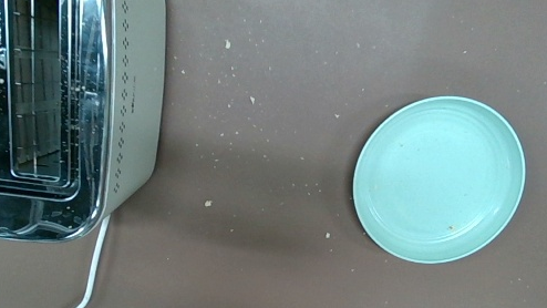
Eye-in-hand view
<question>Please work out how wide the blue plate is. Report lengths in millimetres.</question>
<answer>199</answer>
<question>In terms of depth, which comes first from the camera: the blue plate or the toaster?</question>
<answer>toaster</answer>
